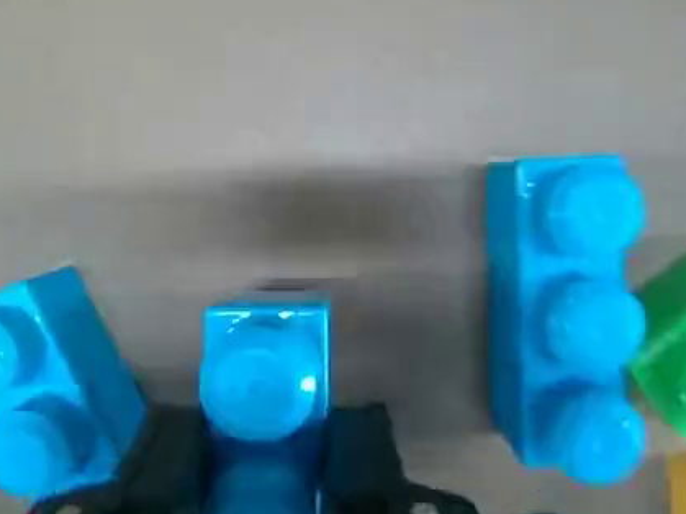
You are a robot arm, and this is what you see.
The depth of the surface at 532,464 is 19.7 centimeters.
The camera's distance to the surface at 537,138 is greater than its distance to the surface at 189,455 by 10.6 centimeters.
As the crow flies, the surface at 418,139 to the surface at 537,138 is 4.2 centimeters.
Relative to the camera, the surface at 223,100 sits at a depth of 22.3 centimeters.
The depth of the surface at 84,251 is 22.8 centimeters.
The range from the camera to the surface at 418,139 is 22.6 centimeters.
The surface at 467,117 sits 22.5 centimeters from the camera.
